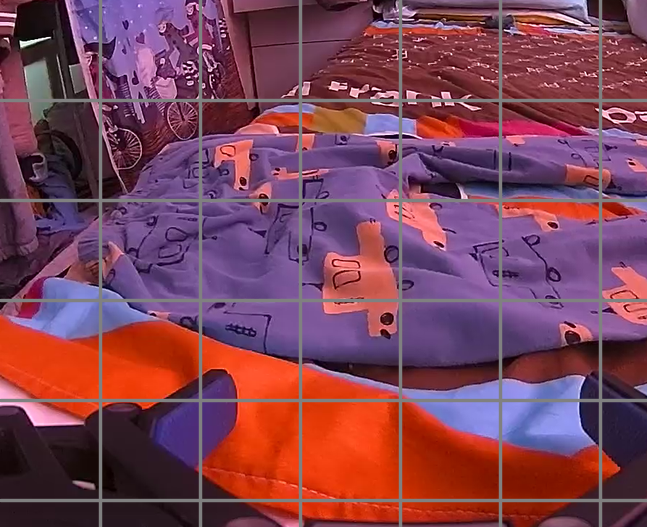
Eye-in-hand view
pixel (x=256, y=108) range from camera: 181.8 centimeters.
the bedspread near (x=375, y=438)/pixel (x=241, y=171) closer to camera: The bedspread near (x=375, y=438).
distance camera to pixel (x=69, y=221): 105.6 centimeters.
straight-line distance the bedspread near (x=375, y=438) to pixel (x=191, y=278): 19.5 centimeters.
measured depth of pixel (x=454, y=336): 24.9 centimeters.
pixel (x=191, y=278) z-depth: 32.6 centimeters.
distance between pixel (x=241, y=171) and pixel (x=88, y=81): 64.0 centimeters.
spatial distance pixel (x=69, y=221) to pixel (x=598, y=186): 100.8 centimeters.
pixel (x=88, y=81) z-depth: 88.9 centimeters.
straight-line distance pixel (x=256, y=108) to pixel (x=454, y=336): 169.7 centimeters.
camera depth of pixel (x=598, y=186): 42.0 centimeters.
